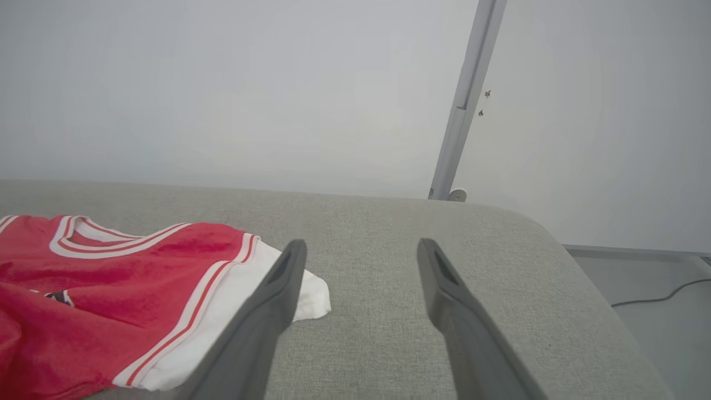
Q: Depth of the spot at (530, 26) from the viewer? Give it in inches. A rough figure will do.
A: Estimated at 19 in.
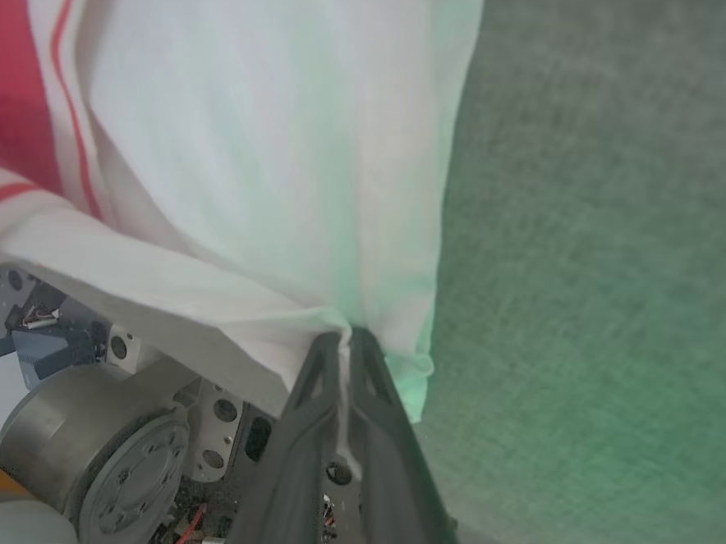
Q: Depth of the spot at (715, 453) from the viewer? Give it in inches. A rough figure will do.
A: Estimated at 3 in.
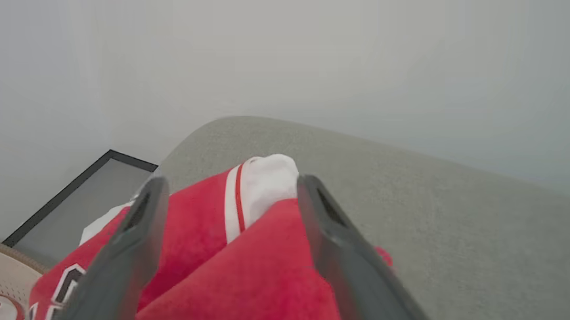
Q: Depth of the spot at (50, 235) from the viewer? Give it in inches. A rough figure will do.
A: Estimated at 25 in.
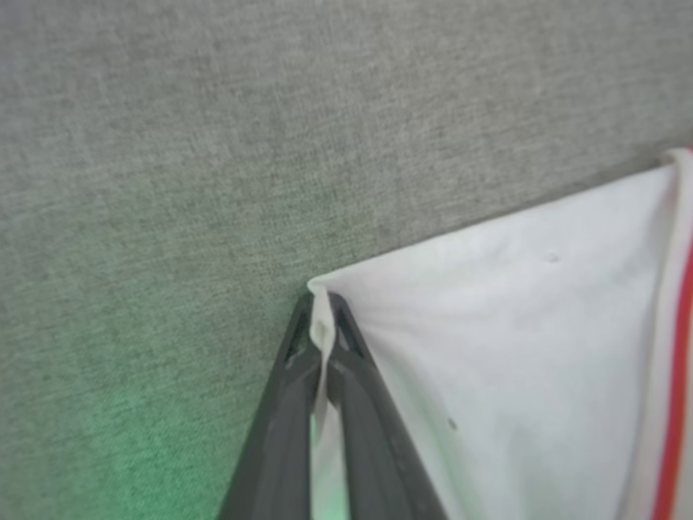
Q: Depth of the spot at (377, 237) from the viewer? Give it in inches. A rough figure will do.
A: Estimated at 4 in.
